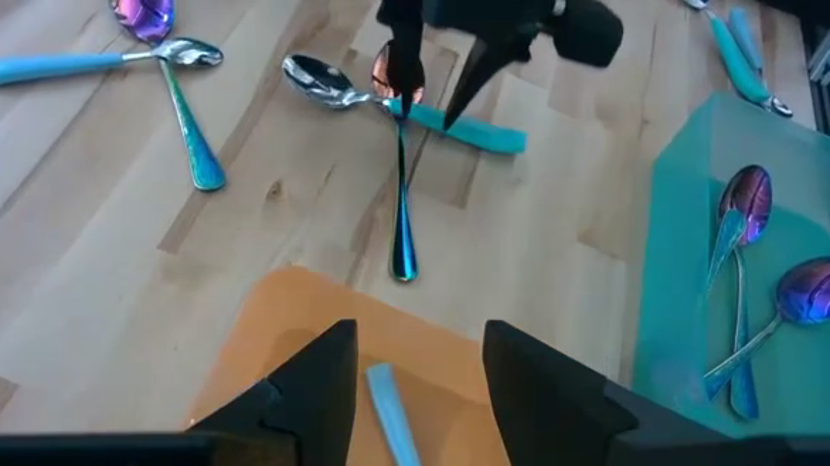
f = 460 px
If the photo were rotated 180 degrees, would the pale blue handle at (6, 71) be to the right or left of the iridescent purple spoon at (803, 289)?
Right.

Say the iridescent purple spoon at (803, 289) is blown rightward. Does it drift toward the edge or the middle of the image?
The edge.

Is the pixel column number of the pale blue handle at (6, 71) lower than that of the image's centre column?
Yes.

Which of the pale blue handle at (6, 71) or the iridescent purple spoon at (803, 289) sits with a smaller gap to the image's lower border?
The iridescent purple spoon.

